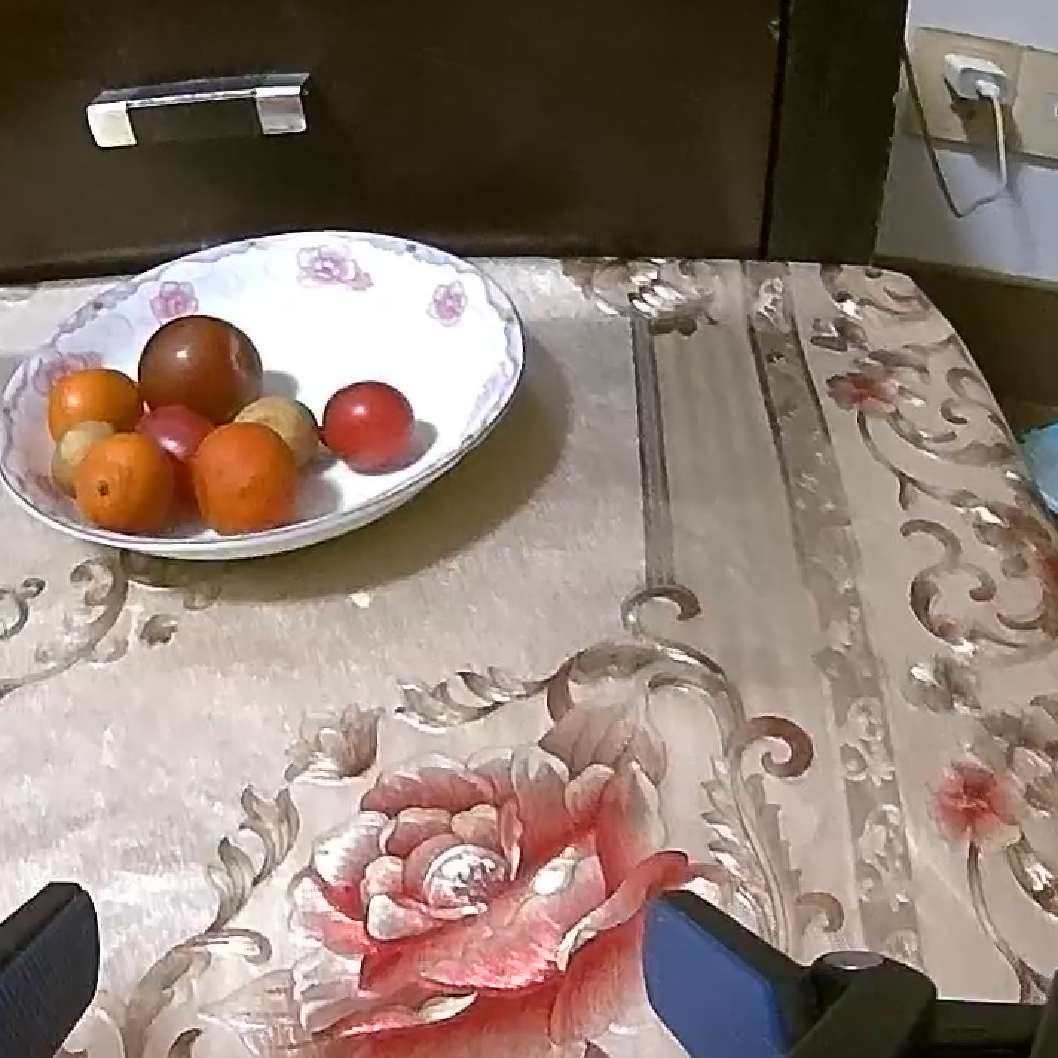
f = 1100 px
Prompt: how wide would u say the red cherry tomato at [367, 425] is
Measure in inches. Roughly is fine.
Response: 1 inch

Prompt: Please tell me the depth of the red cherry tomato at [367, 425] as seen from the camera. Measure in inches. Roughly is fine.
Response: 13 inches

Prompt: In terms of distance to the camera, which is greater: the white flowered plate or the dark tomato at [202, 366]?
Response: the white flowered plate

